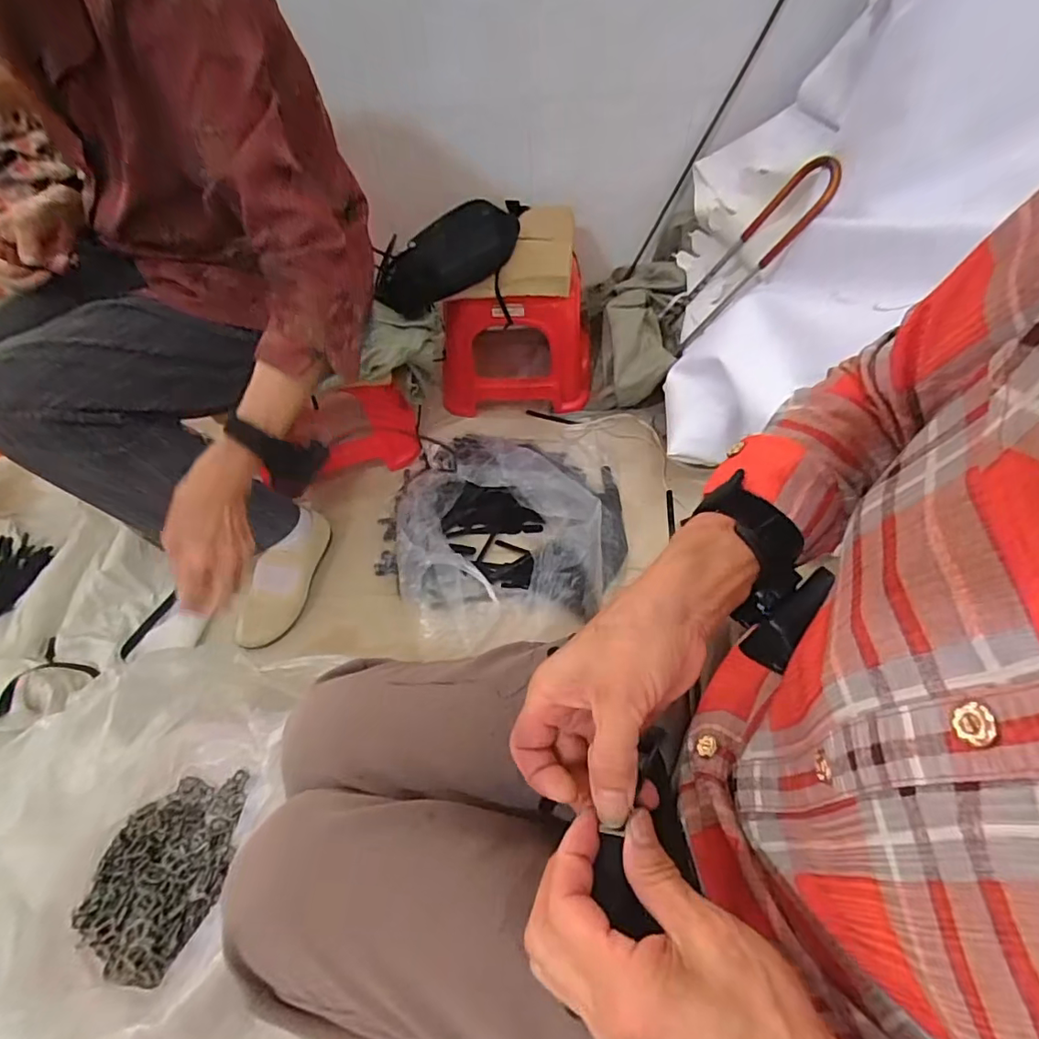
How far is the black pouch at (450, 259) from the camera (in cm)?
95.5
